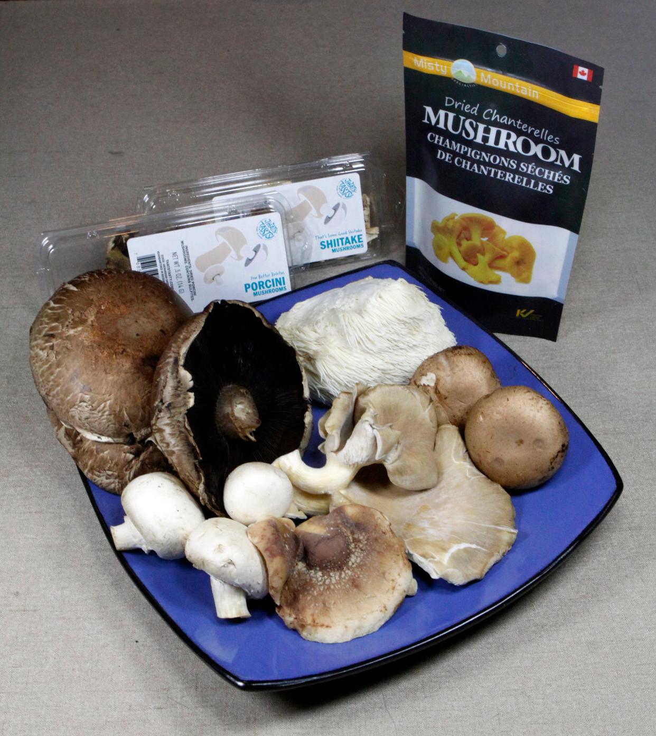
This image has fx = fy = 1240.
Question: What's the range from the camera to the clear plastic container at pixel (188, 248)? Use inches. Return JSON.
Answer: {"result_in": 32.9}

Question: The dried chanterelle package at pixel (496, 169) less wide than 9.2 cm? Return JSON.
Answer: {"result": false}

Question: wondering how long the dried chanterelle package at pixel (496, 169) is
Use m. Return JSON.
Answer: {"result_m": 0.188}

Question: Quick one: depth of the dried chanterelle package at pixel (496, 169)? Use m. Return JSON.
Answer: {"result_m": 0.771}

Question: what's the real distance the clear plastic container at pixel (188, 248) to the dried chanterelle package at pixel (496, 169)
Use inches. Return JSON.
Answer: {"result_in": 8.4}

